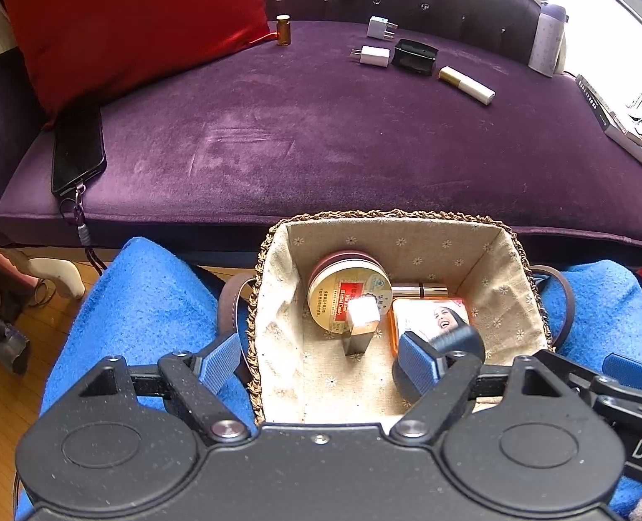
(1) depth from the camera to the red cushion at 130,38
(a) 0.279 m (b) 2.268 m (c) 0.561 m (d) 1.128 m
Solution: a
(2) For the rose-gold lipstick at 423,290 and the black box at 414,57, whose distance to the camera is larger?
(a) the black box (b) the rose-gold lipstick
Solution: a
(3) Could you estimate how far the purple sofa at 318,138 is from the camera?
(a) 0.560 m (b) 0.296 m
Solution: b
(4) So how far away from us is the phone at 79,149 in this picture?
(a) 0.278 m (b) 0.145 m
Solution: a
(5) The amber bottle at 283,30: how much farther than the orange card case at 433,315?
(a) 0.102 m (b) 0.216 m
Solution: a
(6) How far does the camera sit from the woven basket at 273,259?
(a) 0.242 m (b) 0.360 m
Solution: a
